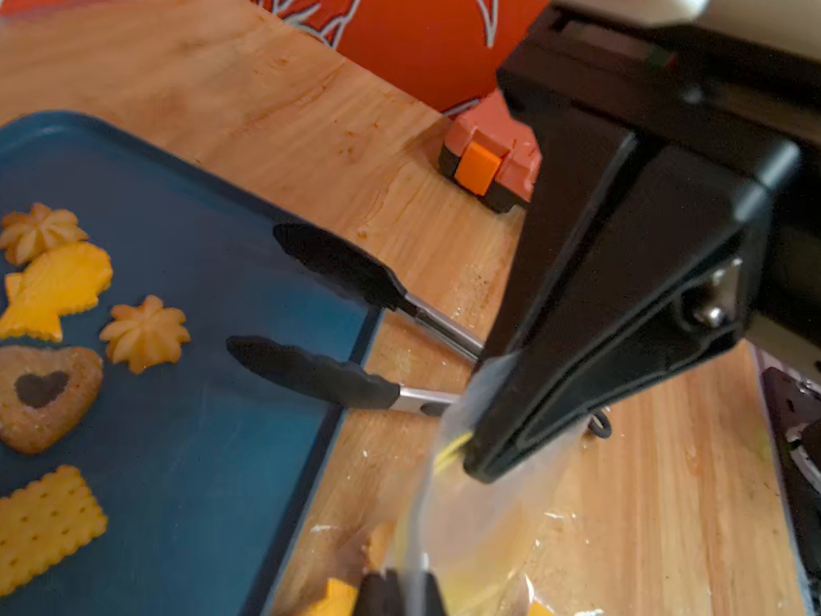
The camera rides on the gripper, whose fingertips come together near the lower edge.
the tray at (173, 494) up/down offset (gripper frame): down by 0.098 m
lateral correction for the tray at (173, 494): left
